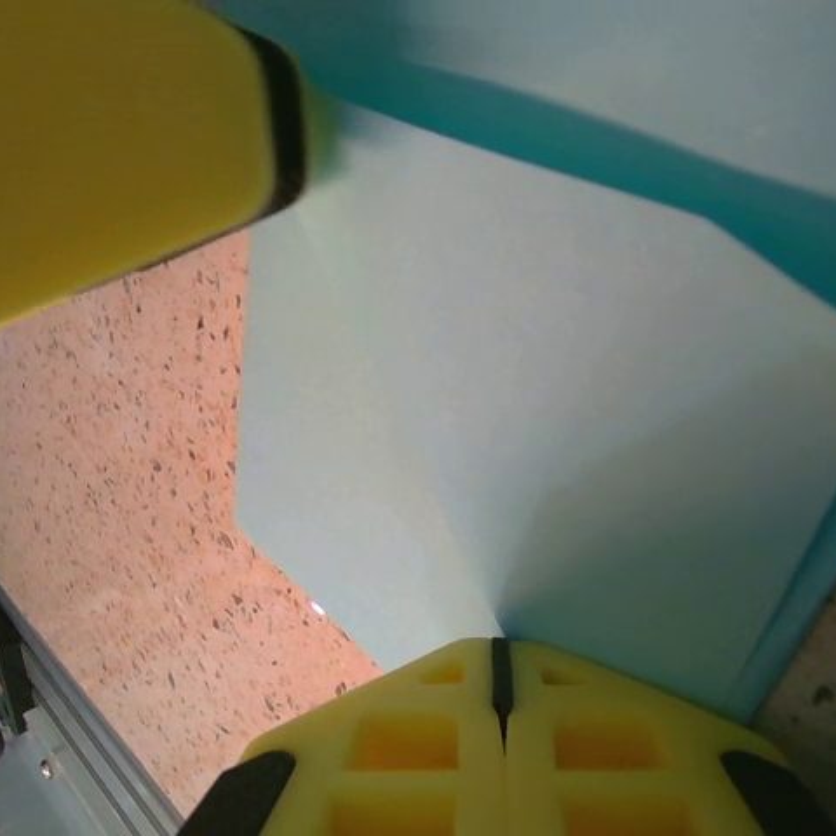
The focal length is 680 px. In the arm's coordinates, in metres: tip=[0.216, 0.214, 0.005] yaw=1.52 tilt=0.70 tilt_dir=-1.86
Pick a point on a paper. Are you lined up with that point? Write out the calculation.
Paper: pixel (600, 401)
Spot straight below the gripper: (516, 670)
Error right in the image ≈ 0.012 m
Error up in the image ≈ 0.041 m
Image right, in the arm's axes = (cos(yaw), sin(yaw)) = (cos(1.52), sin(1.52)) = (0.051, 0.999)
Image up, in the arm's axes = (-sin(yaw), cos(yaw)) = (-0.999, 0.051)
Move = error right × image right + error up × image up = 0.012 × (0.051, 0.999) + 0.041 × (-0.999, 0.051) = (-0.040, 0.014) m
Target = tip + move = (0.216, 0.214) + (-0.040, 0.014) = (0.176, 0.228) m
Distance to move = √((-0.040)² + 0.014²) = 0.042 m
Lined up (within 0.02 m)? 0.042 ≥ 0.02, so no
